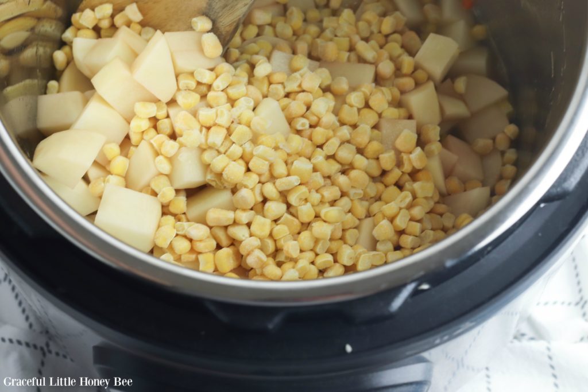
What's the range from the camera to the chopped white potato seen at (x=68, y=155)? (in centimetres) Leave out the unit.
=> 35.4
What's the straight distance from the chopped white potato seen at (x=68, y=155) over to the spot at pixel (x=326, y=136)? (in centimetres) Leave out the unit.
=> 10.8
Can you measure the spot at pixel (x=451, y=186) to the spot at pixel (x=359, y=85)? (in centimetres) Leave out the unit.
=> 6.3
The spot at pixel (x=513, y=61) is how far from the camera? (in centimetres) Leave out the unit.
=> 40.3
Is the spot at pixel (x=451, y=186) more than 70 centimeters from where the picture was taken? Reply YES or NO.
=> NO
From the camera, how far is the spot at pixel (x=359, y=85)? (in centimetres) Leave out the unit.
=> 41.1
